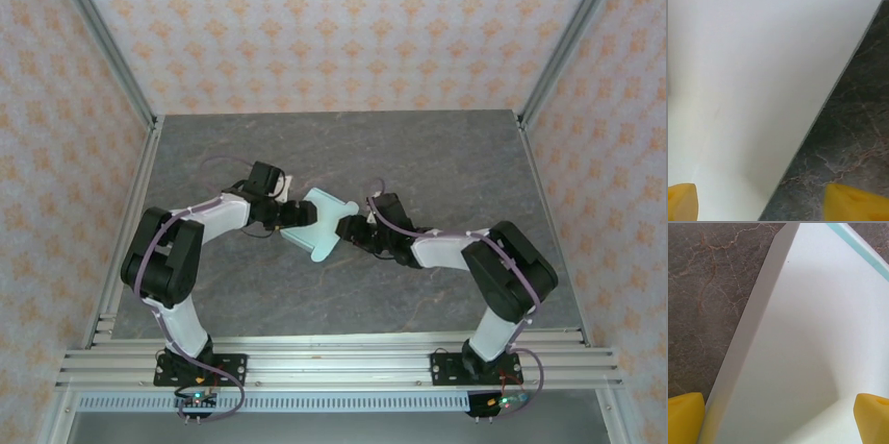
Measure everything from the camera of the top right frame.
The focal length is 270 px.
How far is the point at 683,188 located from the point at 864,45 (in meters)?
0.089

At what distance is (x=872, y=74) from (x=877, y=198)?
0.166ft

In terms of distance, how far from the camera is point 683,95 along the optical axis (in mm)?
137

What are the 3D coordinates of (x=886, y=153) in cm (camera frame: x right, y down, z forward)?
(4.2, 1.7, 10.8)

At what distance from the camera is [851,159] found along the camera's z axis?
0.118 meters

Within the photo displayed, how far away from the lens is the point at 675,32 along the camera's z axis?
0.449ft

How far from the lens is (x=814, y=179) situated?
0.429 feet

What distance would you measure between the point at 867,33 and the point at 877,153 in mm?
49

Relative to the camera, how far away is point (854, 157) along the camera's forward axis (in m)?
0.117

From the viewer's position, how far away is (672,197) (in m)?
0.079

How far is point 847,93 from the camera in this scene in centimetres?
11.8

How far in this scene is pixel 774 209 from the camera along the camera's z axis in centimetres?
14.9

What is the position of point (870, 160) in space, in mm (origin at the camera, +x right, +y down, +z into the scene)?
(37, 20, 112)

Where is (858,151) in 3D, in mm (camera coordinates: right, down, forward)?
(33, 17, 116)

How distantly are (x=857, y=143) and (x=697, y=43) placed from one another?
87mm

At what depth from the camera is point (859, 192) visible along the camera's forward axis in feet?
0.281

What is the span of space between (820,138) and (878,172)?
29 mm

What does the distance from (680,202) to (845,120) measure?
75 mm
